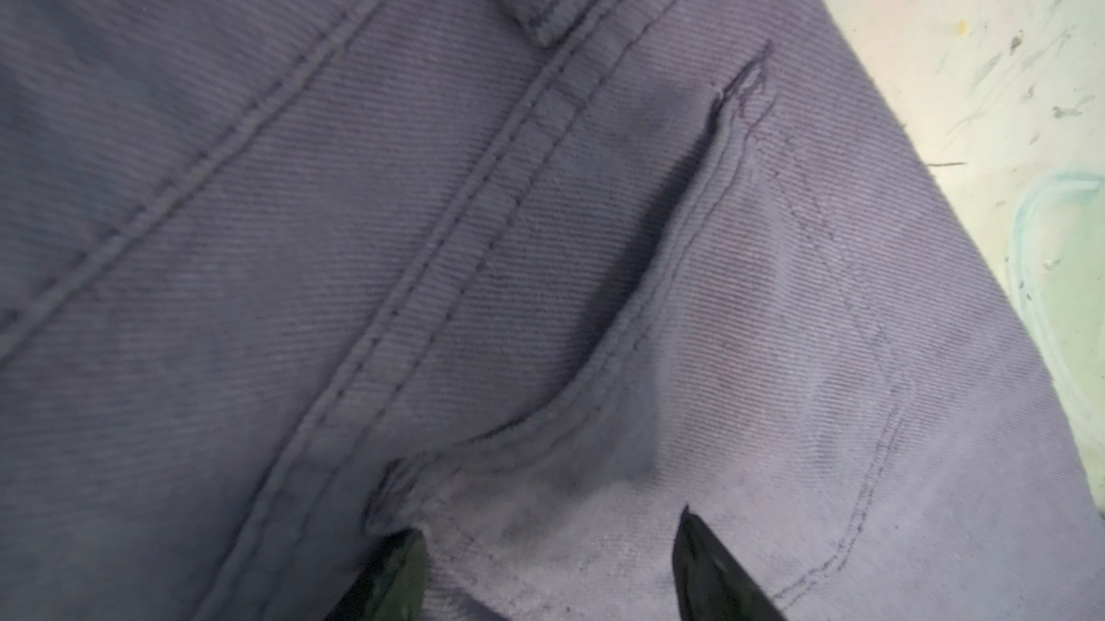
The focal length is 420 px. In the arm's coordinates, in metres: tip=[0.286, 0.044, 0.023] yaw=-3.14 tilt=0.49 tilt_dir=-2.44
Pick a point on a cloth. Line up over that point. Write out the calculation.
Cloth: at (459, 226)
Spot straight below the gripper: (550, 503)
Error right in the picture ~ -0.018 m
Error up in the picture ~ 0.059 m
Picture right, in the arm's axes = (cos(yaw), sin(yaw)) = (cos(-3.14), sin(-3.14)) = (-1.000, -0.002)
Picture up, in the arm's axes = (-sin(yaw), cos(yaw)) = (0.002, -1.000)
Move = error right * picture right + error up * picture up = -0.018 * (-1.000, -0.002) + 0.059 * (0.002, -1.000) = (0.018, -0.059) m
New position = tip + move = (0.286, 0.044) + (0.018, -0.059) = (0.304, -0.015) m
Distance to move = sqrt(0.018**2 + (-0.059)**2) = 0.062 m
Lined up already (within 0.02 m)? 0.062 >= 0.02, so no
